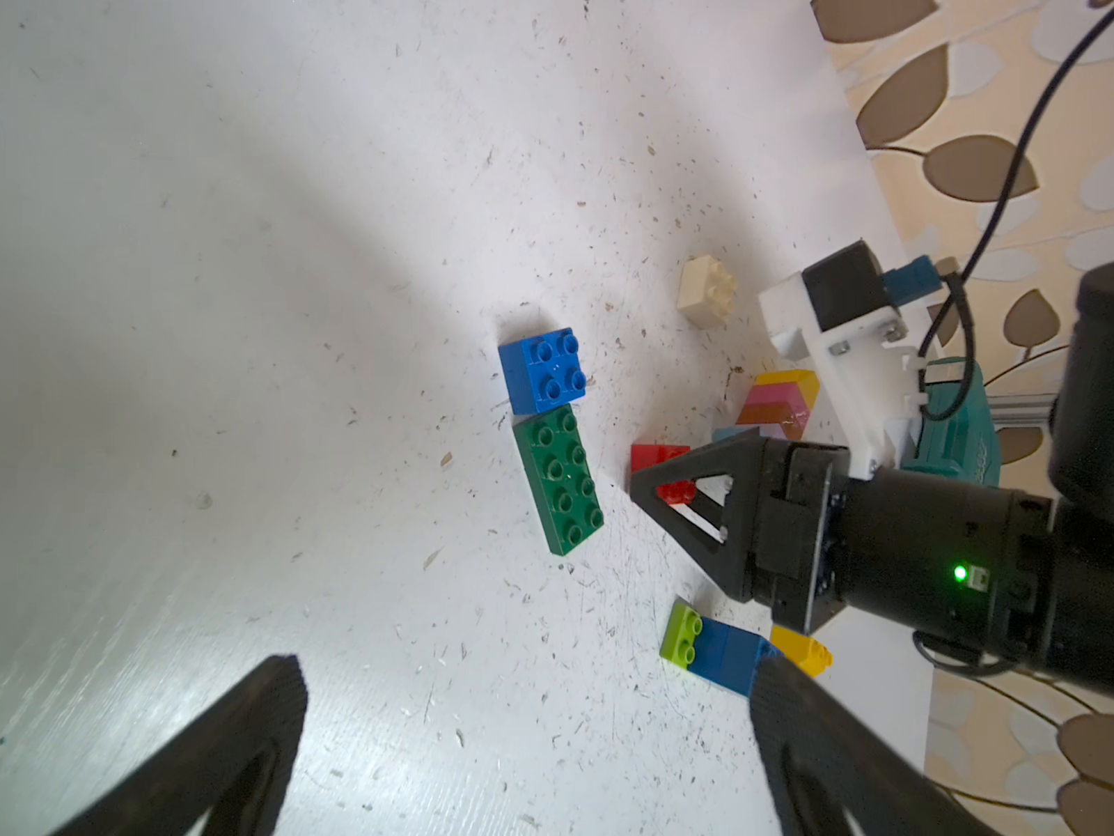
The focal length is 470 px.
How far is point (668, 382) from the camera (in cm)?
29.4
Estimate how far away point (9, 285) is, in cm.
12.4
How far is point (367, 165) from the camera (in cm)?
18.3
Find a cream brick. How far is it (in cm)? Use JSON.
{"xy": [707, 292], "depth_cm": 29.2}
